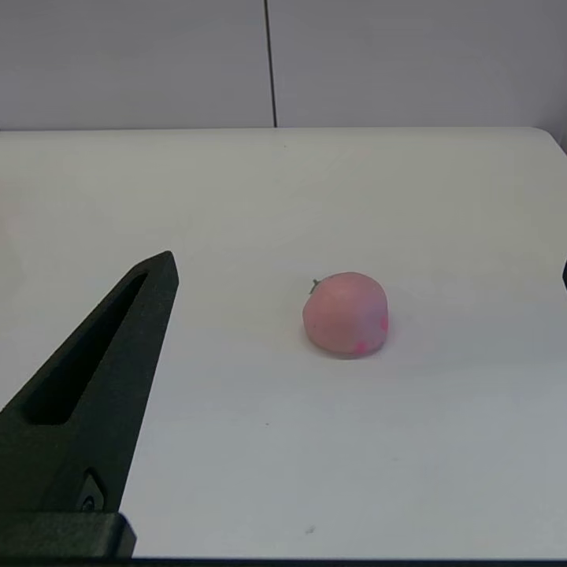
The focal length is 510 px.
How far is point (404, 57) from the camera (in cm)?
62.6
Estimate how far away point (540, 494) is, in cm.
28.1
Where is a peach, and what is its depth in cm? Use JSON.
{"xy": [346, 313], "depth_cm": 33.8}
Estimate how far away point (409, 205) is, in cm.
52.3
